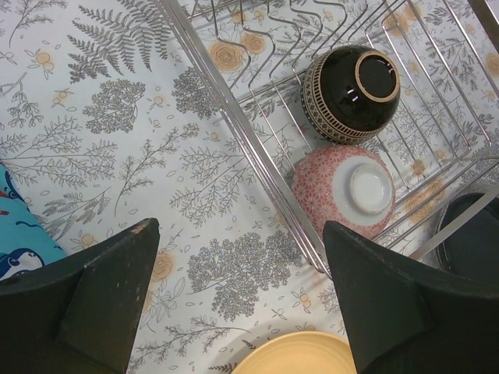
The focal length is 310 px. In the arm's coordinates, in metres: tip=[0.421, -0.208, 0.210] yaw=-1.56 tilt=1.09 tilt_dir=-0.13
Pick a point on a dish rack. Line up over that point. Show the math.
Dish rack: at (437, 130)
Spot straight below the gripper: (197, 238)
Gap right in the image ≈ 0.330 m
Gap up in the image ≈ 0.152 m
Image right, in the arm's axes = (cos(yaw), sin(yaw)) = (cos(-1.56), sin(-1.56)) = (0.011, -1.000)
Image up, in the arm's axes = (-sin(yaw), cos(yaw)) = (1.000, 0.011)
Move = gap right × image right + gap up × image up = 0.330 × (0.011, -1.000) + 0.152 × (1.000, 0.011) = (0.156, -0.328) m
Target = tip + move = (0.421, -0.208) + (0.156, -0.328) = (0.577, -0.536) m
Distance to move = √(0.156² + (-0.328)²) = 0.363 m
Already lined up (within 0.02 m)? 0.363 ≥ 0.02, so no
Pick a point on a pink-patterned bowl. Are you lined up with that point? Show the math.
Pink-patterned bowl: at (341, 182)
Spot straight below the gripper: (197, 238)
Gap right in the image ≈ 0.127 m
Gap up in the image ≈ 0.052 m
Image right, in the arm's axes = (cos(yaw), sin(yaw)) = (cos(-1.56), sin(-1.56)) = (0.011, -1.000)
Image up, in the arm's axes = (-sin(yaw), cos(yaw)) = (1.000, 0.011)
Move = gap right × image right + gap up × image up = 0.127 × (0.011, -1.000) + 0.052 × (1.000, 0.011) = (0.053, -0.126) m
Target = tip + move = (0.421, -0.208) + (0.053, -0.126) = (0.474, -0.334) m
Distance to move = √(0.053² + (-0.126)²) = 0.137 m
Lined up (within 0.02 m)? 0.137 ≥ 0.02, so no
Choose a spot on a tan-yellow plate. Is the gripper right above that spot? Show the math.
Tan-yellow plate: at (307, 352)
Spot straight below the gripper: (197, 238)
Gap right in the image ≈ 0.122 m
Gap up in the image ≈ -0.121 m
Image right, in the arm's axes = (cos(yaw), sin(yaw)) = (cos(-1.56), sin(-1.56)) = (0.011, -1.000)
Image up, in the arm's axes = (-sin(yaw), cos(yaw)) = (1.000, 0.011)
Move = gap right × image right + gap up × image up = 0.122 × (0.011, -1.000) + (-0.121) × (1.000, 0.011) = (-0.120, -0.123) m
Target = tip + move = (0.421, -0.208) + (-0.120, -0.123) = (0.301, -0.331) m
Distance to move = √((-0.120)² + (-0.123)²) = 0.172 m
Lined up (within 0.02 m)? 0.172 ≥ 0.02, so no
